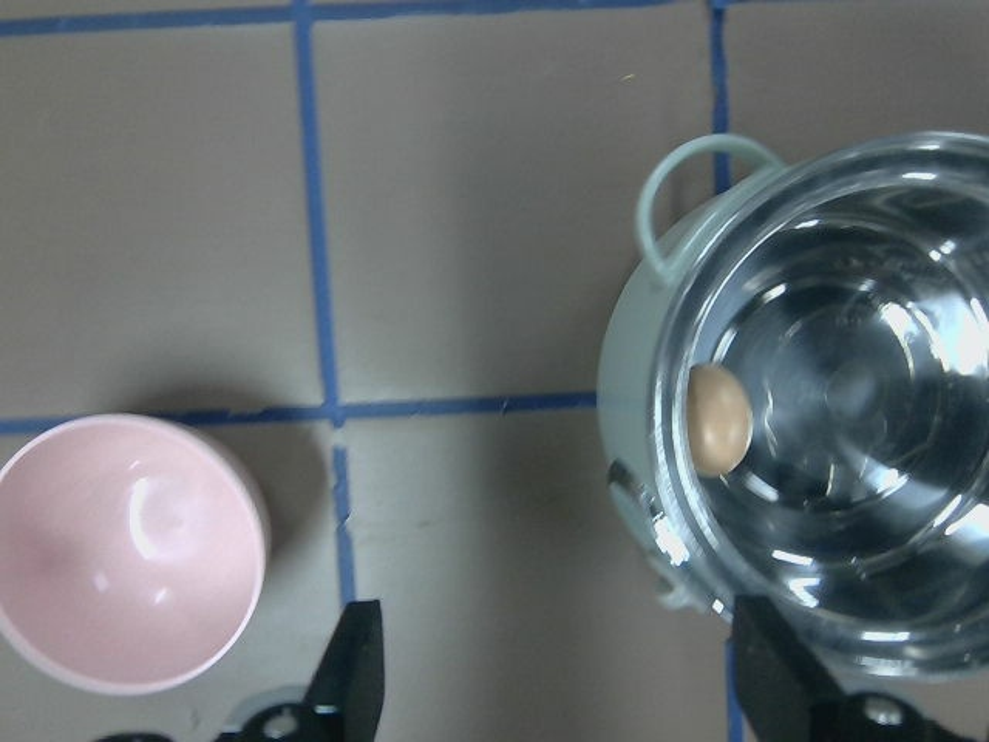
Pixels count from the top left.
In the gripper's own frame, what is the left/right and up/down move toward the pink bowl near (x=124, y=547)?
Left: 242mm; down: 78mm.
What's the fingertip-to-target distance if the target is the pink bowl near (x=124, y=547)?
About 371mm.
